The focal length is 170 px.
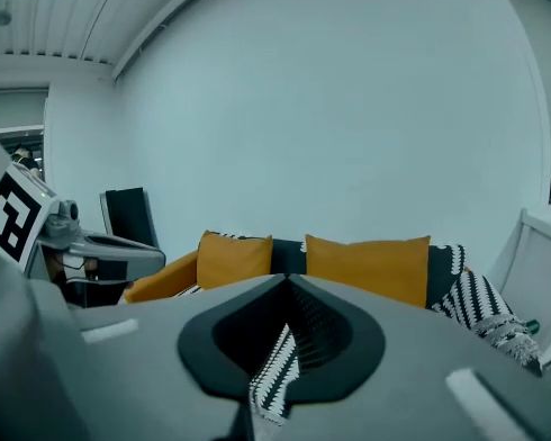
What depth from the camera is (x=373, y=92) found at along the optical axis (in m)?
0.53

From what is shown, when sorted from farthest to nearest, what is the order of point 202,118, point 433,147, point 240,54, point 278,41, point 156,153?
1. point 156,153
2. point 202,118
3. point 240,54
4. point 278,41
5. point 433,147

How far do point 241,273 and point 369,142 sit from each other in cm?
81.7

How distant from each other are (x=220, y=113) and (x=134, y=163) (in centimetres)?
141.1

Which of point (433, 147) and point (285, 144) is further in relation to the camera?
point (285, 144)

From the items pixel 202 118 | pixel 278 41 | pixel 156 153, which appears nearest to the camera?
pixel 278 41

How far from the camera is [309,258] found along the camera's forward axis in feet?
2.27

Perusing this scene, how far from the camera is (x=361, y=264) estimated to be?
57.7 centimetres

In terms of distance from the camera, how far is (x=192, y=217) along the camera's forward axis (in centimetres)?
123.8

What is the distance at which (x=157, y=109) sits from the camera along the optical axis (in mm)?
1164

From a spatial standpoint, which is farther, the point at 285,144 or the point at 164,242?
the point at 164,242

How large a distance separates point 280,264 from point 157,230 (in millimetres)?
1376

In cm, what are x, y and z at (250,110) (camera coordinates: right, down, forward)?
(-14.7, -58.7, 80.7)

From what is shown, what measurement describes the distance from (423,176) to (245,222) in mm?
945

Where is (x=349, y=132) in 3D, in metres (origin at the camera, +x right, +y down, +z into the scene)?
(0.318, -0.380, 0.635)

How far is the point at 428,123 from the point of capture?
0.46 metres

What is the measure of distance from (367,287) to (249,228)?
70.1 cm

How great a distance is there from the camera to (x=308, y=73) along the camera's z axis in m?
0.62

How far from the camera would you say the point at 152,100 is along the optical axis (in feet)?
3.89

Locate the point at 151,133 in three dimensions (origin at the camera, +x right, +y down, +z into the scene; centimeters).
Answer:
(-116.5, -76.0, 127.2)

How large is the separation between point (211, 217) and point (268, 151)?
0.61 metres

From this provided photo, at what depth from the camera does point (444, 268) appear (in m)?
0.52

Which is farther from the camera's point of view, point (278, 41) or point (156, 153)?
point (156, 153)
